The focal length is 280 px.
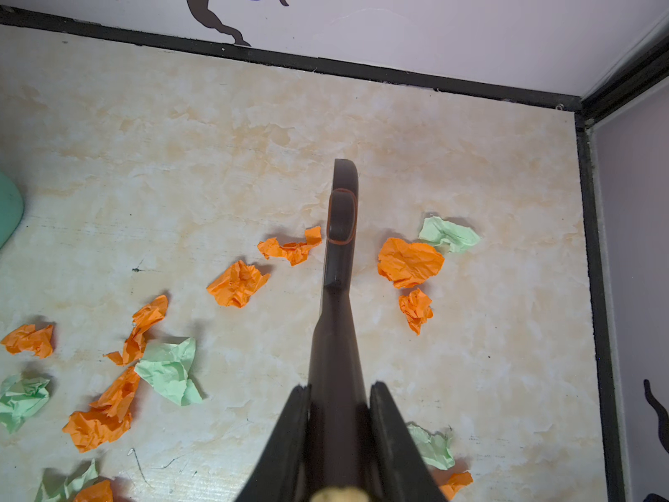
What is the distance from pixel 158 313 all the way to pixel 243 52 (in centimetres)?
36.4

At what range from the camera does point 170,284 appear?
33.9 centimetres

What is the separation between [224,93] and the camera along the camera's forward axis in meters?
0.385

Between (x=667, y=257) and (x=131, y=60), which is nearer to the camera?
(x=667, y=257)

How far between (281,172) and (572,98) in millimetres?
471

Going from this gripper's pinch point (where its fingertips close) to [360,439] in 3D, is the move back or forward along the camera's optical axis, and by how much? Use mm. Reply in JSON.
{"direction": "back", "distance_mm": 25}

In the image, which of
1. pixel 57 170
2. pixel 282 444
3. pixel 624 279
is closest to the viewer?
pixel 282 444

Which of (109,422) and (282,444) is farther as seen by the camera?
(109,422)

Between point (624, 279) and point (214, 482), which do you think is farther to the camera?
point (624, 279)

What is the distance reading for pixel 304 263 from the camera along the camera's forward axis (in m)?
0.350

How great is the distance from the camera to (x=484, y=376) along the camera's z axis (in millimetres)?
335

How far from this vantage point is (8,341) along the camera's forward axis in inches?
12.05

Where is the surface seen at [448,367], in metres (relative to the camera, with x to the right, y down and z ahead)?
(0.134, 0.128, 0.336)

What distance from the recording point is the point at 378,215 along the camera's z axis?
0.365 metres

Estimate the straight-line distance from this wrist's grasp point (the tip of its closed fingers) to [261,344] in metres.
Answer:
0.256

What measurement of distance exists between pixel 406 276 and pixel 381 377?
113mm

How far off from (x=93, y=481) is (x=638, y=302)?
669mm

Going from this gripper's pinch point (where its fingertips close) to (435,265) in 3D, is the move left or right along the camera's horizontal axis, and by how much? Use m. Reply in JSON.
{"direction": "right", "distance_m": 0.122}

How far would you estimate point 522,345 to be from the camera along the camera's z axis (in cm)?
34.3

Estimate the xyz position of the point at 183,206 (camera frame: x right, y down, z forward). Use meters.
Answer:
(-0.189, -0.053, 0.355)

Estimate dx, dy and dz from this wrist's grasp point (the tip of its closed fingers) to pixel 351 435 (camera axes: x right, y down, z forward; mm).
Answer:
(4, -4, -24)

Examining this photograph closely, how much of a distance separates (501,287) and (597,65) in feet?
1.120

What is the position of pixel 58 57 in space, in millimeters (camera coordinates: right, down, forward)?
(-381, -251, 383)

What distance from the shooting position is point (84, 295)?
0.333 m

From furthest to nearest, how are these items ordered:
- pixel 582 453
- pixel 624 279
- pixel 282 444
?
1. pixel 624 279
2. pixel 582 453
3. pixel 282 444

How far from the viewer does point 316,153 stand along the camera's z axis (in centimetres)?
37.6

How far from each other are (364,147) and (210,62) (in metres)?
0.247
